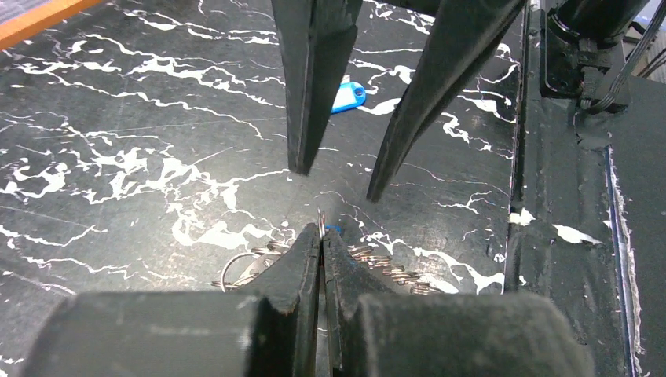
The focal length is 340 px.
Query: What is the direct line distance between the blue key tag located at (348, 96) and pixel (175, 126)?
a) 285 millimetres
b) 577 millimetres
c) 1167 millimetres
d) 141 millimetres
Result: d
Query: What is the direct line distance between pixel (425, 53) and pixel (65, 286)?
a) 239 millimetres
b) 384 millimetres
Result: a
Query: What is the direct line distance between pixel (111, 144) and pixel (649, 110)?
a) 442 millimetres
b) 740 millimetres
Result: a
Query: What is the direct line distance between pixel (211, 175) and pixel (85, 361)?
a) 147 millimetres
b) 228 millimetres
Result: b
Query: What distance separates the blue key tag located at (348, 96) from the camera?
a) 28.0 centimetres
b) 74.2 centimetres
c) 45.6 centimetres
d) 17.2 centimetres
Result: a
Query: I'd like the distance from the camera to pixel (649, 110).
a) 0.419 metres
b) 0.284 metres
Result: b
